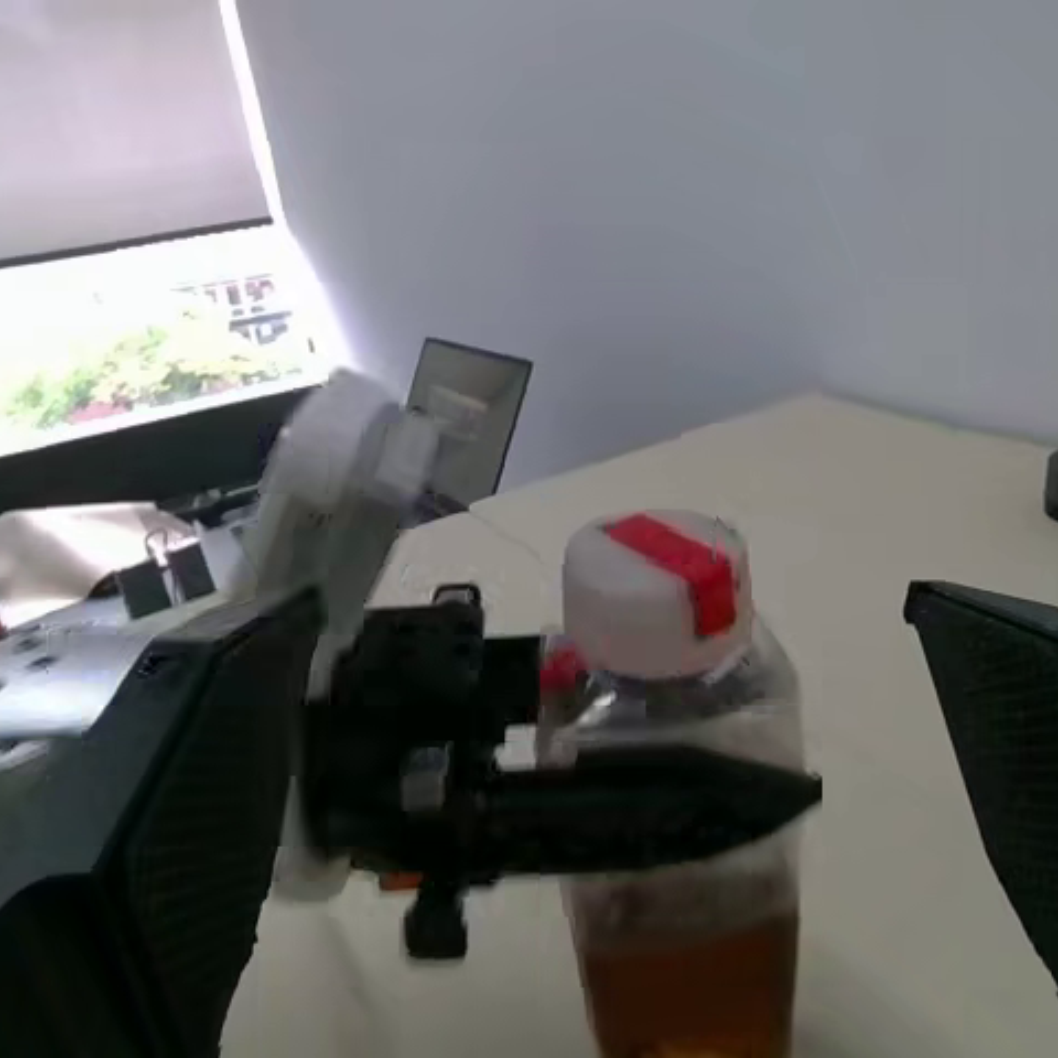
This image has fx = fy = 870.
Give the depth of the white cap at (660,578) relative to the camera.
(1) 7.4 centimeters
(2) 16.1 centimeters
2

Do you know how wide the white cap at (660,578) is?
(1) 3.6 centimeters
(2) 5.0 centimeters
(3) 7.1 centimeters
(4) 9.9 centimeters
1

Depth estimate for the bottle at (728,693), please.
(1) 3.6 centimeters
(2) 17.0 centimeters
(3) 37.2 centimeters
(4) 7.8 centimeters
2

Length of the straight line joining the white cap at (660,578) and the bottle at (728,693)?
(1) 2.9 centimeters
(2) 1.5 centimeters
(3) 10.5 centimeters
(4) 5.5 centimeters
1

